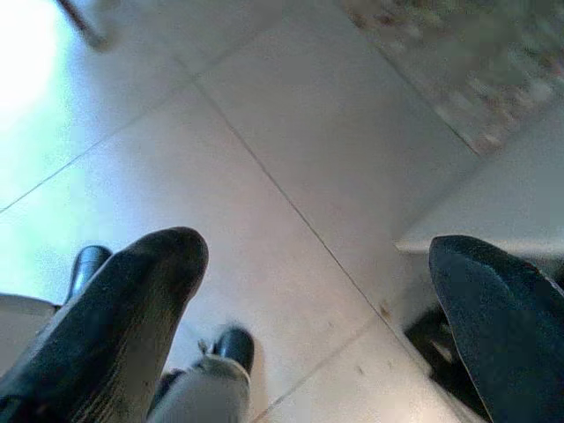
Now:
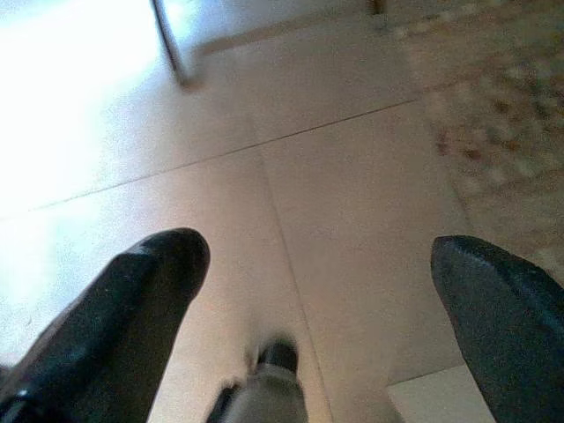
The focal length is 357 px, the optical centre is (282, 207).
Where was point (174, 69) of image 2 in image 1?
[83, 29]
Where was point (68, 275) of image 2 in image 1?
[55, 268]
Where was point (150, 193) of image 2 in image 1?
[107, 158]
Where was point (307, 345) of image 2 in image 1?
[313, 236]
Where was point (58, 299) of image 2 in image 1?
[55, 295]
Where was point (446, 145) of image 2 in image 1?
[362, 20]
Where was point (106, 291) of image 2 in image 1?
on the gripper
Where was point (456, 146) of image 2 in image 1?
[370, 18]
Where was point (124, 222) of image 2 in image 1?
[92, 195]
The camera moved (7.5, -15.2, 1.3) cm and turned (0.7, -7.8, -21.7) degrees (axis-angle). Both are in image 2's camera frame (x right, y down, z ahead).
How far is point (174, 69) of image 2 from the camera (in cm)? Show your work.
In image 1: (83, 29)
Lens distortion: small
With the camera's turn undone = (83, 29) rotated by (-0.7, 7.8, 21.7) degrees = (215, -6)
Disparity in y = -6 − 69 = -75 px
Pixels from centre = -6 − 207 = -213 px
Depth = (focal length × move down − pixels from centre × move ahead) / disparity = (357 × (-15.2) − (-213) × 1.3) / (-75) = (-5426.4 − (-276.9)) / (-75) = -5149.5 / (-75) = 68.7 cm
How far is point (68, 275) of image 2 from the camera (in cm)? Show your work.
In image 1: (55, 268)
Lens distortion: small
With the camera's turn undone = (55, 268) rotated by (-0.7, 7.8, 21.7) degrees = (111, 195)
Disparity in y = 195 − 275 = -80 px
Pixels from centre = 195 − 207 = -12 px
Depth = (focal length × move down − pixels from centre × move ahead) / disparity = (357 × (-15.2) − (-12) × 1.3) / (-80) = (-5426.4 − (-15.6)) / (-80) = -5410.8 / (-80) = 67.6 cm
